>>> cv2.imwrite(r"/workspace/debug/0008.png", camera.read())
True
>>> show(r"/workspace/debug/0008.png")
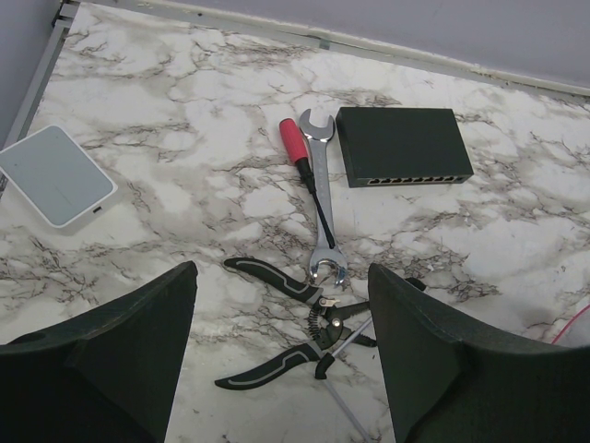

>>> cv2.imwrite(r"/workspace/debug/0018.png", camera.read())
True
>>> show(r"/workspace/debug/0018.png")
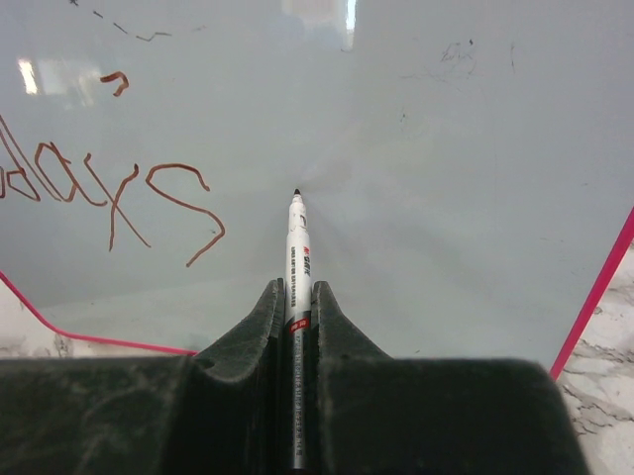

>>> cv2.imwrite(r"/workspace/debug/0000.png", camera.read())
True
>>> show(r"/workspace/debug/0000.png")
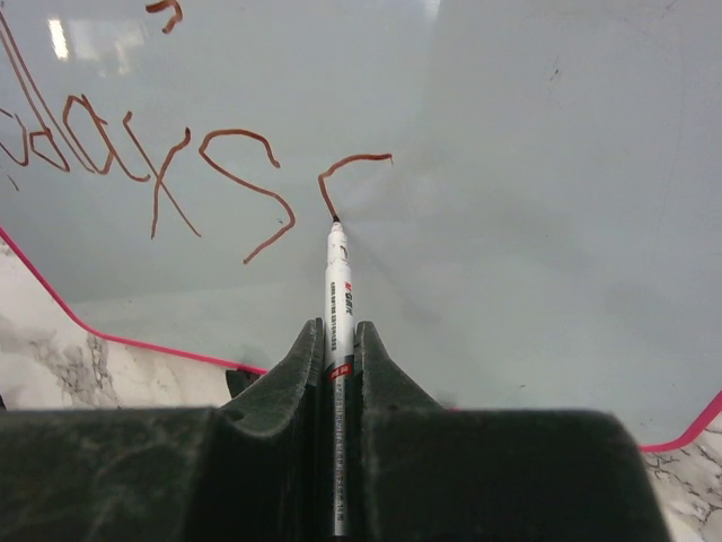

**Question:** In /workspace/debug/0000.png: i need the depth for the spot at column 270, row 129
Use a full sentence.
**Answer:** The camera sees the spot at column 270, row 129 at a depth of 169mm.

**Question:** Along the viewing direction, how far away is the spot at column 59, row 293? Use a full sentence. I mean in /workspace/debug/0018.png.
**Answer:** The spot at column 59, row 293 lies at roughly 309mm from the camera.

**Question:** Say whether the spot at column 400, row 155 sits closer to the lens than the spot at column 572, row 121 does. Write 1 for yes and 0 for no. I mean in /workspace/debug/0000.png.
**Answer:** 0

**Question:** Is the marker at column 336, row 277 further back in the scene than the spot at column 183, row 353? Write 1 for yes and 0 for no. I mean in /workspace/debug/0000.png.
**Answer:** 0

